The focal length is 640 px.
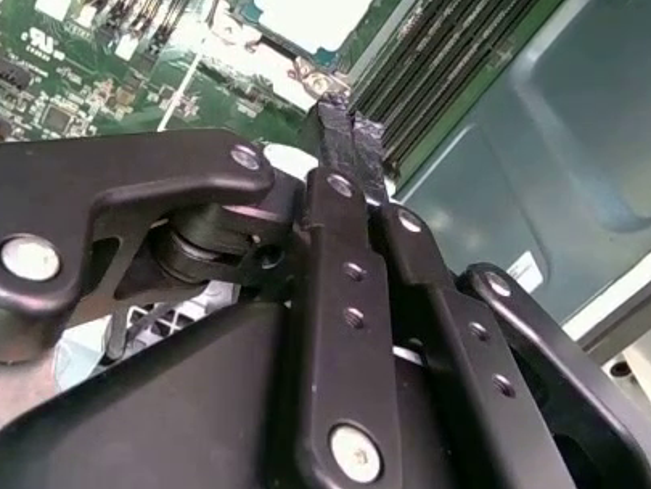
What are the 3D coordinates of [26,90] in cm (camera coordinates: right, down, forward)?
(-14.2, -7.3, 28.8)

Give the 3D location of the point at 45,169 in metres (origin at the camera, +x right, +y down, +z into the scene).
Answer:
(-0.037, -0.010, 0.082)

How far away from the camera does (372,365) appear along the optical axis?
0.078 m

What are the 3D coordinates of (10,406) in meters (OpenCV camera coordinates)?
(-0.033, 0.017, 0.066)

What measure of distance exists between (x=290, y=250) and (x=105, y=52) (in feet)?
0.703

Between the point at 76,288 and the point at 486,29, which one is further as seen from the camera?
the point at 486,29

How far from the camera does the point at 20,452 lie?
5.6 cm

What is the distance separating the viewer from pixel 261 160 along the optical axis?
114 millimetres

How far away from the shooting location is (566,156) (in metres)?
0.226

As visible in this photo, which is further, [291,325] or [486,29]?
[486,29]

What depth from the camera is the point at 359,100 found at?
29.4cm

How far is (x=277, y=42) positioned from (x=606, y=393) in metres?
0.212

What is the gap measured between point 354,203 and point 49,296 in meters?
0.062

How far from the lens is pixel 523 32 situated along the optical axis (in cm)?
27.6

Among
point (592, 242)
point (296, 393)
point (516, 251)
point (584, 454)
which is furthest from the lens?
point (516, 251)

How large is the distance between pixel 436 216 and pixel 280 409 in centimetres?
22.3

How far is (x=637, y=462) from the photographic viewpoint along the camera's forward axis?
0.094m

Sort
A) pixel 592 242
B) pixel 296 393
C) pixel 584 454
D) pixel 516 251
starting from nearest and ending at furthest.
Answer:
pixel 296 393 < pixel 584 454 < pixel 592 242 < pixel 516 251

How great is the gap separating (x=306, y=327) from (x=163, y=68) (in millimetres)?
235

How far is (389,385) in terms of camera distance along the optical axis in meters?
0.076

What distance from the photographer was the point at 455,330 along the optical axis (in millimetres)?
95

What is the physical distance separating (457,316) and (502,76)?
0.710 ft

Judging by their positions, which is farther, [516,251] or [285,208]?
[516,251]
